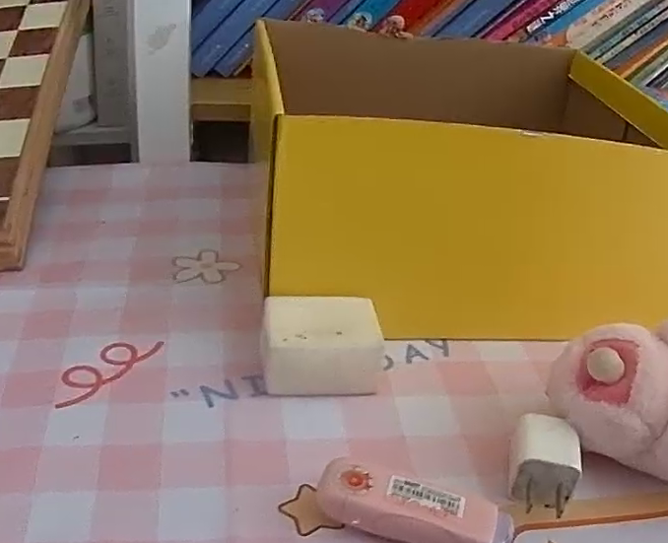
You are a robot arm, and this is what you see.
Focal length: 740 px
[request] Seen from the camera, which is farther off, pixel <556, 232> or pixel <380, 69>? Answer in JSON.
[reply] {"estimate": "pixel <380, 69>"}
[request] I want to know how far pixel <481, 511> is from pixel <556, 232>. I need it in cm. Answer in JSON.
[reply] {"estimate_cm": 15.0}
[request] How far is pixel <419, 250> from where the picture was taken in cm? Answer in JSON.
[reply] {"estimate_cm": 34.3}
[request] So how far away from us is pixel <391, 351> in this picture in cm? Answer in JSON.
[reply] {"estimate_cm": 36.5}
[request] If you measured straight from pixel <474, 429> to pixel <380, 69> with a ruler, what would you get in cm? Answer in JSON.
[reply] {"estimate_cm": 28.4}
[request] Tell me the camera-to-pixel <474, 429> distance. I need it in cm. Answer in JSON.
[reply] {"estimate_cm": 32.0}
